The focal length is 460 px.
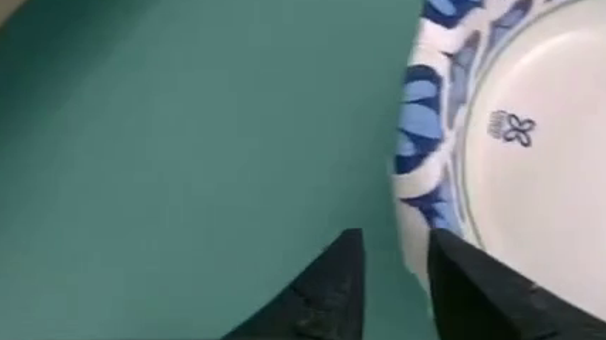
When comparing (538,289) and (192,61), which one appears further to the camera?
(192,61)

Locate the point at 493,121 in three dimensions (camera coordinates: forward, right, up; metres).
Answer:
(0.156, 0.067, 0.017)

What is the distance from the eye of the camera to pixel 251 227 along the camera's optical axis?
15.5cm

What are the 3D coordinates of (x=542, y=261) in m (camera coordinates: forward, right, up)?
(0.149, 0.082, -0.031)

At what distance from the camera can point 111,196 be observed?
0.15 meters

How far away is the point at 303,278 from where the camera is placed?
79mm

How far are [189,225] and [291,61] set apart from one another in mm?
66

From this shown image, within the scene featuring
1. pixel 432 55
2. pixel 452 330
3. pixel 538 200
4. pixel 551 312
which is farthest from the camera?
pixel 538 200

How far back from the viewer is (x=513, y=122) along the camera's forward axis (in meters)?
0.16

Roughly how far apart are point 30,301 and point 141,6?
102mm

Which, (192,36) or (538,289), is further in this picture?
(192,36)

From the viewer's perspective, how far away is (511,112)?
0.16m

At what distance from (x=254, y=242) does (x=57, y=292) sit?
0.06 m

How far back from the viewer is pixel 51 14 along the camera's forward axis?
0.535ft

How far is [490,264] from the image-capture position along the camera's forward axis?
0.265 feet

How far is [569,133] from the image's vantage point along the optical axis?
0.511 feet

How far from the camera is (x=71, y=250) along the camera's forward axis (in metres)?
0.15

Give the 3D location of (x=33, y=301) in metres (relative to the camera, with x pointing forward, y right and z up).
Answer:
(0.149, -0.082, -0.040)

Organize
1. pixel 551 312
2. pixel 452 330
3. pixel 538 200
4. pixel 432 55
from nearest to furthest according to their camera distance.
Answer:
pixel 551 312, pixel 452 330, pixel 432 55, pixel 538 200

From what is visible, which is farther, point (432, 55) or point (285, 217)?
point (285, 217)

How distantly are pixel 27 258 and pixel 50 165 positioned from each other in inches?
1.17

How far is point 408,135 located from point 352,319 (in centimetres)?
5.5

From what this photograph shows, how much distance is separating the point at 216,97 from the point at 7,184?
0.07 meters
